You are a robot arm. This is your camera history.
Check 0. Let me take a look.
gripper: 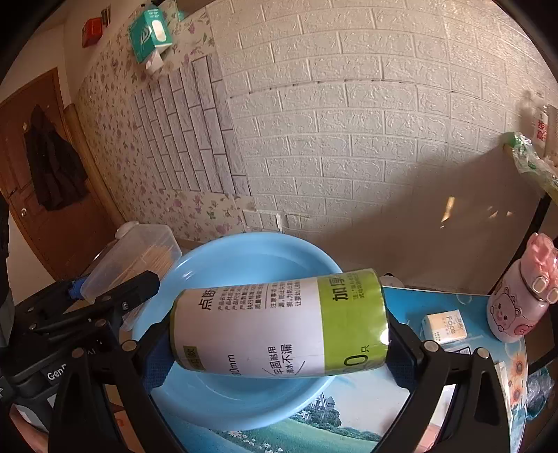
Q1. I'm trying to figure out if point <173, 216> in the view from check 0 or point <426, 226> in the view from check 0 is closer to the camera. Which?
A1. point <426, 226> in the view from check 0

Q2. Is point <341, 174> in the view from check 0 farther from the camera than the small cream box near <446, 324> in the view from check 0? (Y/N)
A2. Y

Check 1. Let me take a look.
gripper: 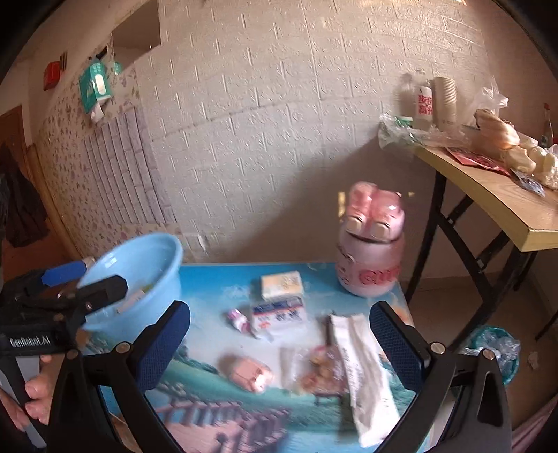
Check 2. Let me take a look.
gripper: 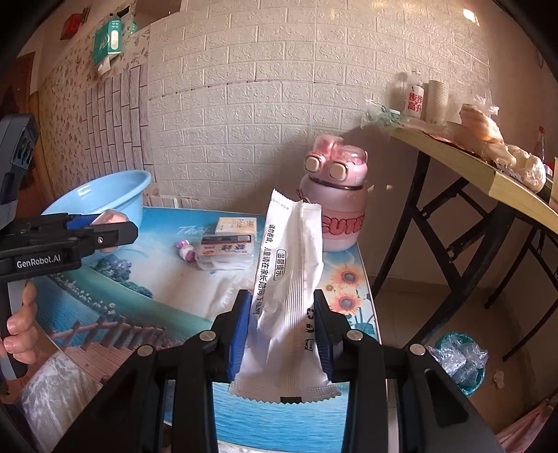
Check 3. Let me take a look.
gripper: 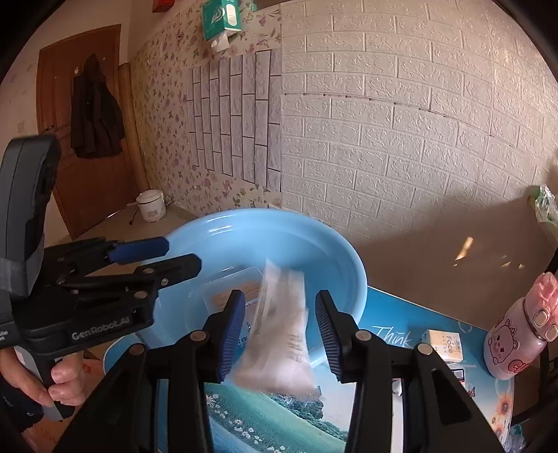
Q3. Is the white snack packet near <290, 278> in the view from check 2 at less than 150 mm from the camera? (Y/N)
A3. Y

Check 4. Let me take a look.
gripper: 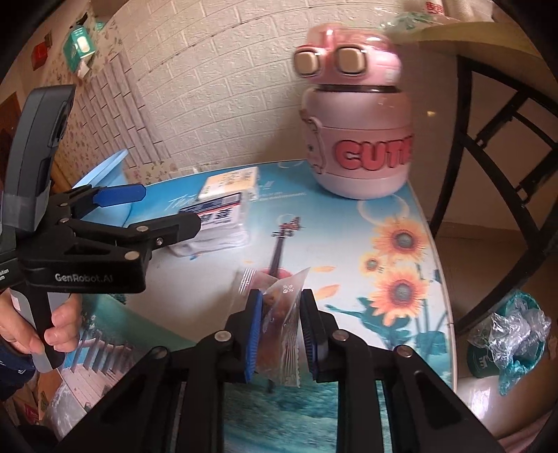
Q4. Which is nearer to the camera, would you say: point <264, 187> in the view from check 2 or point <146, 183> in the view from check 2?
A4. point <146, 183> in the view from check 2

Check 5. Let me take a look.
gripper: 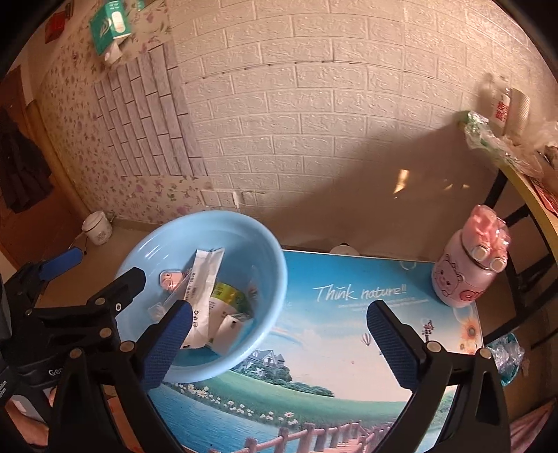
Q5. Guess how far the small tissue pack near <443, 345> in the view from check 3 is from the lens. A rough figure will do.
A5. about 193 mm

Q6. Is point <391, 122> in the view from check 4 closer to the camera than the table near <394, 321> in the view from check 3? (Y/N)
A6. Y

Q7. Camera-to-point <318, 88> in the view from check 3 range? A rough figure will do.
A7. about 549 mm

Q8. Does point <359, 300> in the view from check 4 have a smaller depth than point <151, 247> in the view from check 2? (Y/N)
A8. Y

